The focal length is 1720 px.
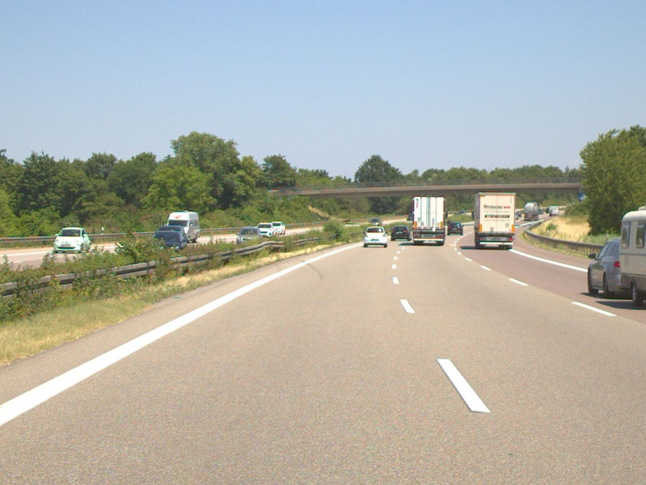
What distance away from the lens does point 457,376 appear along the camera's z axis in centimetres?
1811

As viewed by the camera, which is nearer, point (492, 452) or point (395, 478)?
point (395, 478)

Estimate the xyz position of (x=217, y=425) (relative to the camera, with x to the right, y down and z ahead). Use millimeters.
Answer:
(-820, 1412, 13398)

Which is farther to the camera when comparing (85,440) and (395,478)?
(85,440)

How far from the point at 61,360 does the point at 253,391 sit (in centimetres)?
414

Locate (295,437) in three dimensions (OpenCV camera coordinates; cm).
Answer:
(-20, 142, 1264)

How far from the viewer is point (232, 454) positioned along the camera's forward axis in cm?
1171

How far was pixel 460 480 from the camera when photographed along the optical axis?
34.4 feet

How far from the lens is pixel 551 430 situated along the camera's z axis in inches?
522

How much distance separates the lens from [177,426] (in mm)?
13382

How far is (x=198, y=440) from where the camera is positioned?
40.6 feet

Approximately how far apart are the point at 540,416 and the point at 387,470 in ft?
11.8

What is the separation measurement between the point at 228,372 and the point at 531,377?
3.21m

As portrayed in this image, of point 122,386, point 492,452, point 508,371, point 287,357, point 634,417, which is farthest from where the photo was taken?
point 287,357

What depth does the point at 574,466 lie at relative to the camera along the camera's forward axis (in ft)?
36.7

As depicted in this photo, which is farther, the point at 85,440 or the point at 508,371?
the point at 508,371

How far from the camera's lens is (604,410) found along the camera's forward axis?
48.7 ft

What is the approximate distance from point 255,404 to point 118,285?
20902mm

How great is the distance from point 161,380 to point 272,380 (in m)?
1.13

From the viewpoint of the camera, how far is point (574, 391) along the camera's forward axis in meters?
16.7

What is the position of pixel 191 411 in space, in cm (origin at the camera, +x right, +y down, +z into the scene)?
(-111, 141, 1444)

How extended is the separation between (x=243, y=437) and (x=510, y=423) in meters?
2.33

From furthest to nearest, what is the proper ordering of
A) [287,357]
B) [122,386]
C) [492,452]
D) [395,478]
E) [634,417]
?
[287,357] > [122,386] > [634,417] > [492,452] > [395,478]
